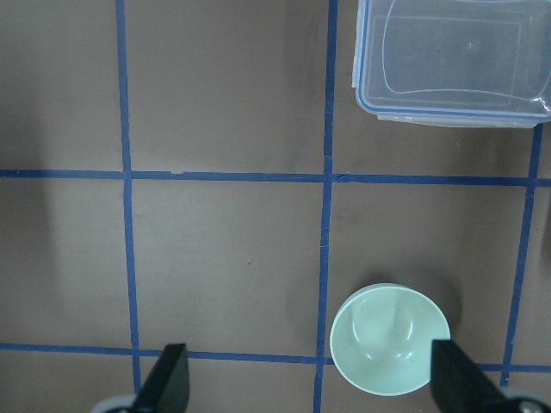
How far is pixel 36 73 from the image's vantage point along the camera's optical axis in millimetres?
477

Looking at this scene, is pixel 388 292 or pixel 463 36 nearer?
pixel 463 36

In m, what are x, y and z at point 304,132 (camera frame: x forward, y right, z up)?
(0.471, 0.032, 0.088)

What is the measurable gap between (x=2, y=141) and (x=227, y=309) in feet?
1.150

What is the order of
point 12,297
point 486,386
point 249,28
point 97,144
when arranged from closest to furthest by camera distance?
point 486,386 < point 249,28 < point 97,144 < point 12,297

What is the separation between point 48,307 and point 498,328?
1.911ft

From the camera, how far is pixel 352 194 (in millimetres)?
481

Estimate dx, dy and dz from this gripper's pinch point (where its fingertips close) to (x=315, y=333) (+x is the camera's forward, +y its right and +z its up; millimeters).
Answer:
(356, 37, -106)

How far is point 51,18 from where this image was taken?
18.27 inches

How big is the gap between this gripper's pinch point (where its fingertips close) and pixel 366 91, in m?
0.307

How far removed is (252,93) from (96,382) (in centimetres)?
44.0

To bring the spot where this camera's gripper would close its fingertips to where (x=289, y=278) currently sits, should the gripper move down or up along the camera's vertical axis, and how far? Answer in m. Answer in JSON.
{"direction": "down", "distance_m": 0.033}

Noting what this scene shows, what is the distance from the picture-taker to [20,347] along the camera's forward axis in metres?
0.544

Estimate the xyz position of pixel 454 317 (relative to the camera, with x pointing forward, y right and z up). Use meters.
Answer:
(0.501, 0.222, -0.140)

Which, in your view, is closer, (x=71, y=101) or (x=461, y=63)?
(x=461, y=63)

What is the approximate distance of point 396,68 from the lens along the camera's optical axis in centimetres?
41.4

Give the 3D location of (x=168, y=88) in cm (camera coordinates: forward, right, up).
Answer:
(47.1, -12.8, 13.9)

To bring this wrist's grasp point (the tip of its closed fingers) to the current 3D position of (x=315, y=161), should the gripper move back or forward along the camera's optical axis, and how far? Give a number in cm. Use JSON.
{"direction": "forward", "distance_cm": 31.6}

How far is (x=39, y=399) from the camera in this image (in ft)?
1.830

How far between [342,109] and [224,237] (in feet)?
0.687

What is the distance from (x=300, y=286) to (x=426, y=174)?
205mm

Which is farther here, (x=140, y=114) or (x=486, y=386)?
(x=140, y=114)

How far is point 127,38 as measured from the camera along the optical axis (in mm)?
463

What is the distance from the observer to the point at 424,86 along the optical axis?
422mm

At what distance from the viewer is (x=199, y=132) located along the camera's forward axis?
0.478 meters

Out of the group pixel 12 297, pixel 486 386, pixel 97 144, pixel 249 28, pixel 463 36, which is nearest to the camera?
pixel 486 386

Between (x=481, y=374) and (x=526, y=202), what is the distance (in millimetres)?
425
